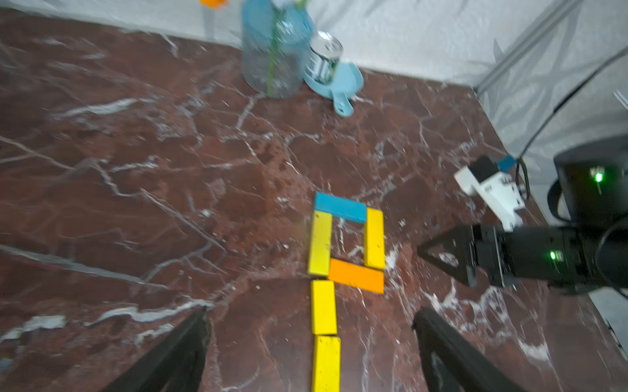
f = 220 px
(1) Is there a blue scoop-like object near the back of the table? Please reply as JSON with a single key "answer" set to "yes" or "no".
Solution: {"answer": "yes"}
(2) Given the surface at column 441, row 28 and the surface at column 503, row 360, return the one closer to the camera.
Solution: surface at column 503, row 360
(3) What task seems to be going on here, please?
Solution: Arranging coloured blocks into a shape
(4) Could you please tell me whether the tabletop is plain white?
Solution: No, the tabletop is dark reddish-brown with pale veins.
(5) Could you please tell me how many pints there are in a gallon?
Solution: There are eight pints in a gallon.
(6) How far back from the lens is the can near column 323, row 57 (centimeters)? Just the number.
Solution: 44.1
